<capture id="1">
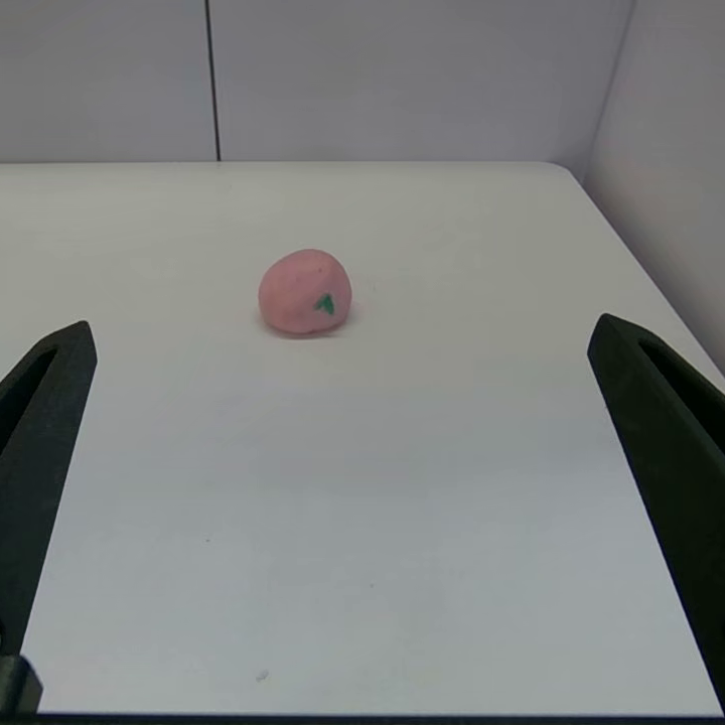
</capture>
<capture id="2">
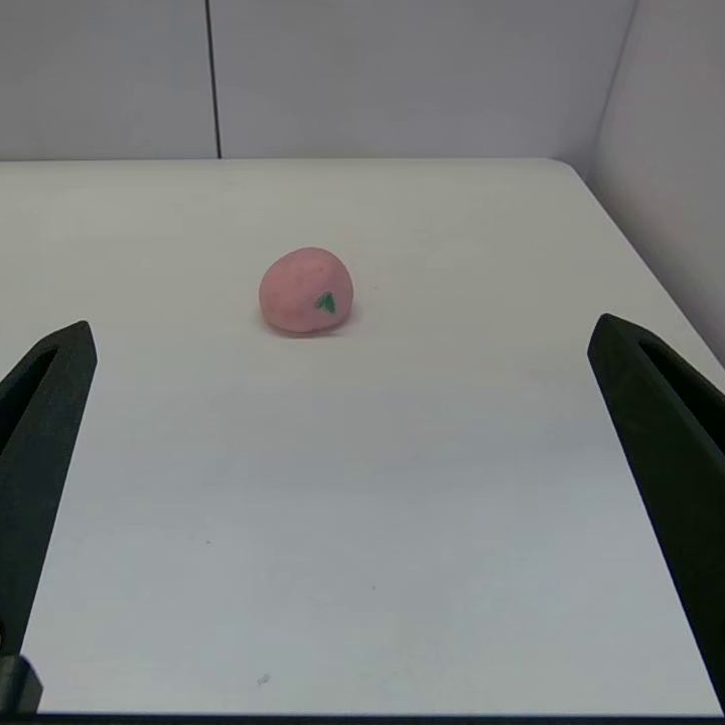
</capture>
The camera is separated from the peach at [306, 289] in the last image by 409 millimetres.
